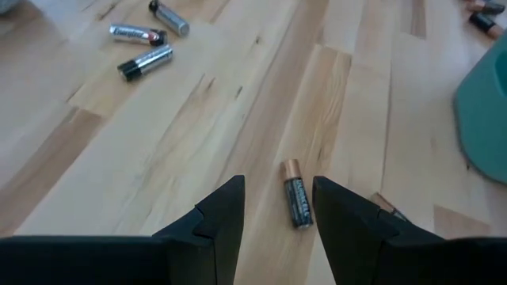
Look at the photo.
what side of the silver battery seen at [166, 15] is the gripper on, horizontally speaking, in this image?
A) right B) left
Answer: A
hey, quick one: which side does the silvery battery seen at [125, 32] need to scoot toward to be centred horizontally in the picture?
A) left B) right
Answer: B
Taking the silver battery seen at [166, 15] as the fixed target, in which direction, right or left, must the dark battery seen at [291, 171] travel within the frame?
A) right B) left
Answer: B
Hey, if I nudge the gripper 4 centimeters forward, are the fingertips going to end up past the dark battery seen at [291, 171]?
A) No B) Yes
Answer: A
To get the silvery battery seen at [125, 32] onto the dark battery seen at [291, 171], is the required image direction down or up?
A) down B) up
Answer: A
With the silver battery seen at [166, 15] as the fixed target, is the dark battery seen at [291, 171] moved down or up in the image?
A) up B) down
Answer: A
